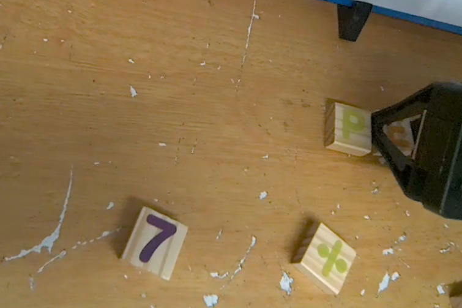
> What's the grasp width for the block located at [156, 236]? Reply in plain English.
2.9 cm wide.
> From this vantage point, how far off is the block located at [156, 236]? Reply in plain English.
Estimated at 23.4 cm.
